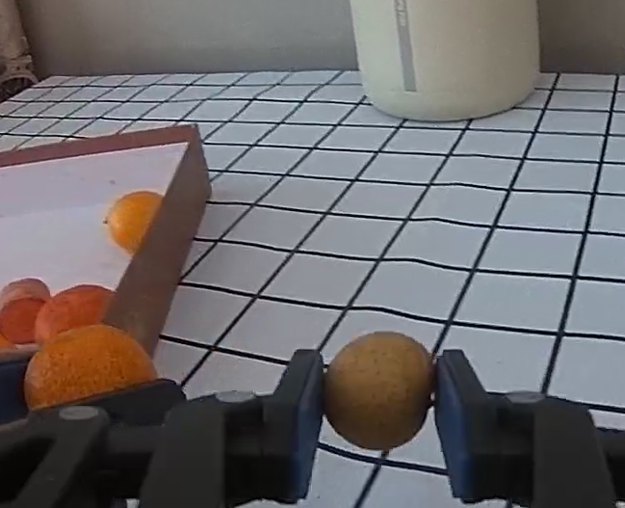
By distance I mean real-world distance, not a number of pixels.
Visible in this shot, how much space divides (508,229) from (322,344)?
0.386ft

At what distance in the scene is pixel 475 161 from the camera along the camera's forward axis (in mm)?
425

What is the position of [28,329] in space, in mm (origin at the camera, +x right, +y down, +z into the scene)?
(-135, 37, 322)

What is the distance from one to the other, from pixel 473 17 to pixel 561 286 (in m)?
0.215

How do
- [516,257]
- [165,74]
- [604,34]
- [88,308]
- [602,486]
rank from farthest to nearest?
[165,74] > [604,34] > [516,257] > [88,308] > [602,486]

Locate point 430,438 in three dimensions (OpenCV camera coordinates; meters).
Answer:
(0.040, 0.065, 0.245)

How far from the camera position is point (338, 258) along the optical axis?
0.359m

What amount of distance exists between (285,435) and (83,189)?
37.9cm

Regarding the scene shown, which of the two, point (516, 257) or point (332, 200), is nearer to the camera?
point (516, 257)

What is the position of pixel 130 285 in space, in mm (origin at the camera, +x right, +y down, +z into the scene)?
(-75, 14, 290)

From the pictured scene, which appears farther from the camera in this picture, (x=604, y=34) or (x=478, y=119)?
(x=604, y=34)

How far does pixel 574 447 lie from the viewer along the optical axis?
82mm

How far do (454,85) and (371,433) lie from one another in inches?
14.38

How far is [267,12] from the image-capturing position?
2.153ft

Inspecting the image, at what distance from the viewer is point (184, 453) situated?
0.082 meters

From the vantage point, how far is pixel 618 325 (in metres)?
0.274

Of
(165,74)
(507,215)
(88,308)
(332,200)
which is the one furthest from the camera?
(165,74)

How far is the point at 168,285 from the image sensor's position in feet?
1.125

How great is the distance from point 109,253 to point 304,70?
1.114 feet

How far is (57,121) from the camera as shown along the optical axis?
0.635 metres

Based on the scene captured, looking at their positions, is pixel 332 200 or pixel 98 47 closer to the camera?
pixel 332 200

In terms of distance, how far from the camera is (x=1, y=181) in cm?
44.9

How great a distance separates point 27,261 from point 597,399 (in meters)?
0.317
